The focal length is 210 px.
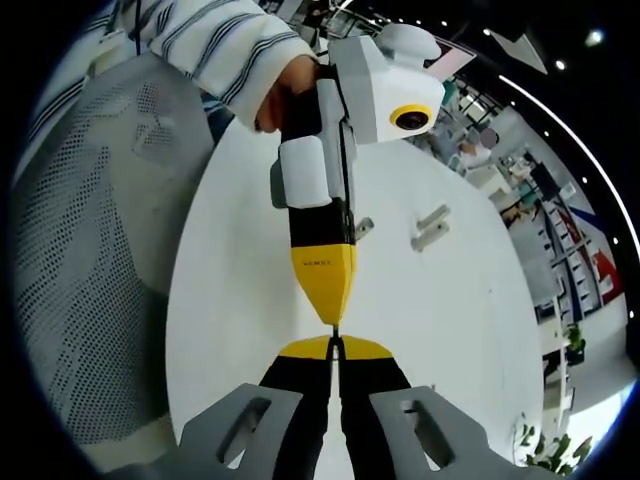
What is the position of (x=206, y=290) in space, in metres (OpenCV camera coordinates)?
(-0.110, 0.041, 0.161)

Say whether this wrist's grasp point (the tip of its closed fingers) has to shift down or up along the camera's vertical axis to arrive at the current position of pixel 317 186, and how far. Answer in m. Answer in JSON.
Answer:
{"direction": "up", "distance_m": 0.086}

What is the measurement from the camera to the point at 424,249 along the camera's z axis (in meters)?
0.333

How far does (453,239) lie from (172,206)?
0.491 meters

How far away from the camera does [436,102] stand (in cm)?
9.4

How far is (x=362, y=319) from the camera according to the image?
21.8cm

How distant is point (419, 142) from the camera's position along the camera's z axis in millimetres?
2044

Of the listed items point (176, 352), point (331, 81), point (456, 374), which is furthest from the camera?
point (456, 374)

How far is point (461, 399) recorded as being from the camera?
0.214 meters

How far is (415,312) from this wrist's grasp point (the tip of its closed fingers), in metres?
0.173

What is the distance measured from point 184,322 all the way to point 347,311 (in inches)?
6.32

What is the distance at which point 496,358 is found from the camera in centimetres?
29.8

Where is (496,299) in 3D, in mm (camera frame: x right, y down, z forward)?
(413, 139, 397)

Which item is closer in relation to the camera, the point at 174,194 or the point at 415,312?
the point at 174,194

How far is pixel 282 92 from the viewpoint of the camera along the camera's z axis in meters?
0.103

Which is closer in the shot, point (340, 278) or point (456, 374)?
point (340, 278)

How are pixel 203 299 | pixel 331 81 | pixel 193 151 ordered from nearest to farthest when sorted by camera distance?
pixel 331 81 → pixel 203 299 → pixel 193 151

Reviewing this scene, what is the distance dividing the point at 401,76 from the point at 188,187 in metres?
0.238

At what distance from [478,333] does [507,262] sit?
467 millimetres

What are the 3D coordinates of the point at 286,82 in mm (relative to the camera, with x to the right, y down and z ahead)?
(-26, -95, 96)

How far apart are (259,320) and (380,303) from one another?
13.9 cm

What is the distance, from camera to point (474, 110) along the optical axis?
3.630m

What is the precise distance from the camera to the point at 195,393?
0.112 meters

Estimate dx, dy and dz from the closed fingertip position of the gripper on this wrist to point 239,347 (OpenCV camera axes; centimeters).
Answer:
(-8.1, 2.5, 2.6)

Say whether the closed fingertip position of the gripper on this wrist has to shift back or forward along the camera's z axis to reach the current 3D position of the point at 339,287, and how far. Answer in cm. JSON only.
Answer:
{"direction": "back", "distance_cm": 2.5}

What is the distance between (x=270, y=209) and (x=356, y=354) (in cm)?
19.1

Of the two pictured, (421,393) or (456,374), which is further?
(456,374)
